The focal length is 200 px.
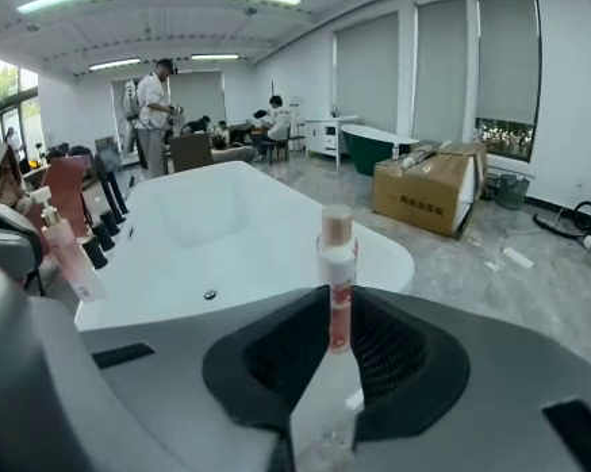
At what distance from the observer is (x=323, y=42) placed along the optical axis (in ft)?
9.60

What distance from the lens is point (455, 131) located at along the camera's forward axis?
189.2 centimetres

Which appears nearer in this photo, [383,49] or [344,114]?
[383,49]

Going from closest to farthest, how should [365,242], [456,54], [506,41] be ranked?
1. [365,242]
2. [506,41]
3. [456,54]

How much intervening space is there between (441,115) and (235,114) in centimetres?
529.7

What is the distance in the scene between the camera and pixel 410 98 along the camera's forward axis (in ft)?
7.01

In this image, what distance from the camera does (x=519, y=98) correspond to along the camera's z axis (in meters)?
1.06

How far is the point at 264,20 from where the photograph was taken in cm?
281.3

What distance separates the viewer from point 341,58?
2860mm

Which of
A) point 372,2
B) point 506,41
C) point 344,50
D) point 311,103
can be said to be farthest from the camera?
point 311,103

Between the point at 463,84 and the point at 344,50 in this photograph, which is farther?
the point at 344,50

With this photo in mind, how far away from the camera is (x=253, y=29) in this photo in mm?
3146

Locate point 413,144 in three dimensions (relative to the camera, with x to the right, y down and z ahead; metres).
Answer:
(1.301, -1.005, 1.874)

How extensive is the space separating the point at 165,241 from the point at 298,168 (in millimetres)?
2528

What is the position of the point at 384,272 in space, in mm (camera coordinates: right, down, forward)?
(205, 93, 458)

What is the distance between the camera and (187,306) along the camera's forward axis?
95.4 centimetres

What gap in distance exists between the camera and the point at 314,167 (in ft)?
11.01

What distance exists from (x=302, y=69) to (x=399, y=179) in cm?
409.6

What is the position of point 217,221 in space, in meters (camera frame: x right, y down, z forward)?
(-0.556, -0.092, 1.466)

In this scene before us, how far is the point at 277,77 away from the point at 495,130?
17.498 feet

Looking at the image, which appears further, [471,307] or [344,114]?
[344,114]

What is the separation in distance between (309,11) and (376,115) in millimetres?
2504

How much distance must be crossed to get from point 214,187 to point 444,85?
2.93m
